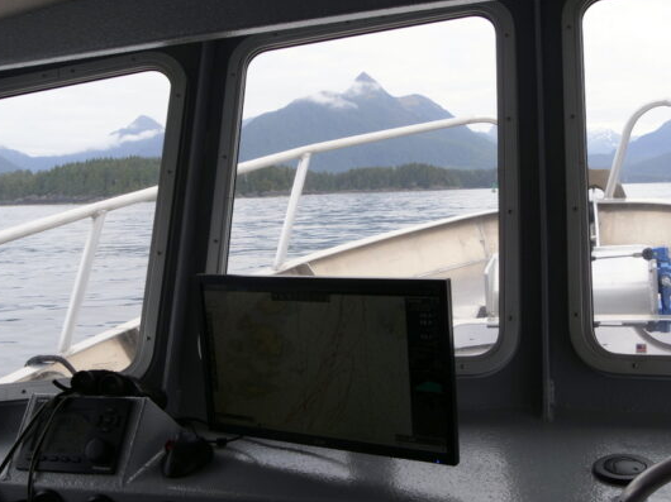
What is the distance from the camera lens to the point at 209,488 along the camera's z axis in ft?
5.36

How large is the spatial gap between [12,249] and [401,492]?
1.62 metres

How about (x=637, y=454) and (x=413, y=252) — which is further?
(x=413, y=252)

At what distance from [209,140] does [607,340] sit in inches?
53.5

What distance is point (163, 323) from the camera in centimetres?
226

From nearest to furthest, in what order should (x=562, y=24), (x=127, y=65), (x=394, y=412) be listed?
1. (x=394, y=412)
2. (x=562, y=24)
3. (x=127, y=65)

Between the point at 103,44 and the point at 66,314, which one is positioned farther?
the point at 66,314

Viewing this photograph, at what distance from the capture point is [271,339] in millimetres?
1676

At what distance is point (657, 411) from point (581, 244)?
19.4 inches

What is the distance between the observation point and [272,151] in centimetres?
227

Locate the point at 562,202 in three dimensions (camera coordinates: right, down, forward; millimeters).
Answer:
(627, -133, 1929)

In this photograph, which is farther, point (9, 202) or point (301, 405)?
point (9, 202)

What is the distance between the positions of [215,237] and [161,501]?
89 centimetres

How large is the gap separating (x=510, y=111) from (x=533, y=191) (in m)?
0.23

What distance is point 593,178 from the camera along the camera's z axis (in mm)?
1930

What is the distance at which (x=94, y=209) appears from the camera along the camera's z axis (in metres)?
2.35

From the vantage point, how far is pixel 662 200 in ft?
6.35

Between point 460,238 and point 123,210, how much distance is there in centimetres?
113

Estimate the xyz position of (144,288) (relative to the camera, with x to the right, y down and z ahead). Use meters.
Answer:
(-0.63, 0.13, 2.28)

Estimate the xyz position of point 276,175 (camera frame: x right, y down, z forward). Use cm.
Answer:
(-19, -25, 229)

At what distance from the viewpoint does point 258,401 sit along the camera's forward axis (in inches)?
67.9

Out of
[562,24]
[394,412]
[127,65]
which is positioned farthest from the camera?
[127,65]

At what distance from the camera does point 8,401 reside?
2.30 meters
